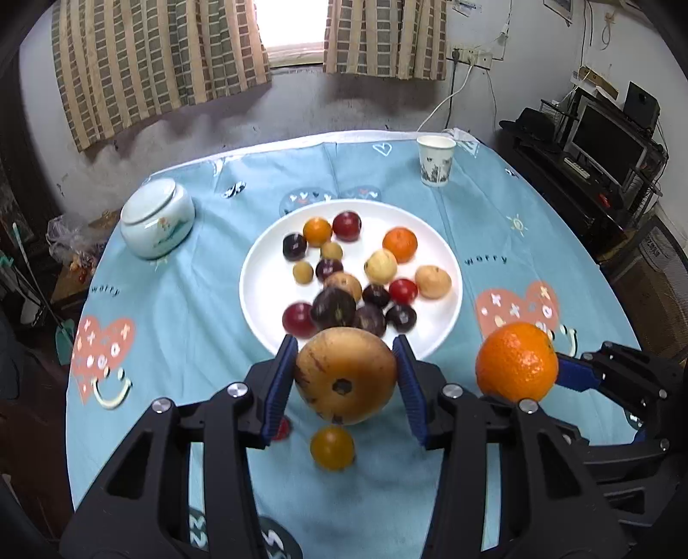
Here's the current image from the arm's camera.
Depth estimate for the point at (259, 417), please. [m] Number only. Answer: 0.070
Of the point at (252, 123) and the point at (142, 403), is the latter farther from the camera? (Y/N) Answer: N
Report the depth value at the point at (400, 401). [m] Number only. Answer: 0.231
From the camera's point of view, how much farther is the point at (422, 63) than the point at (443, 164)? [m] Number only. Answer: 0.263
